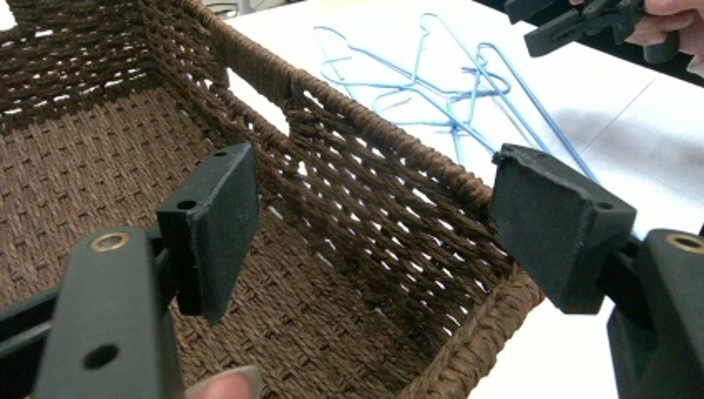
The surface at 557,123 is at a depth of 385 mm.
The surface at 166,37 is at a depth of 294 mm.
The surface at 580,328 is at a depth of 227 mm.
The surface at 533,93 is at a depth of 425 mm.
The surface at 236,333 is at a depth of 201 mm.
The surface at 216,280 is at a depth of 81 mm.
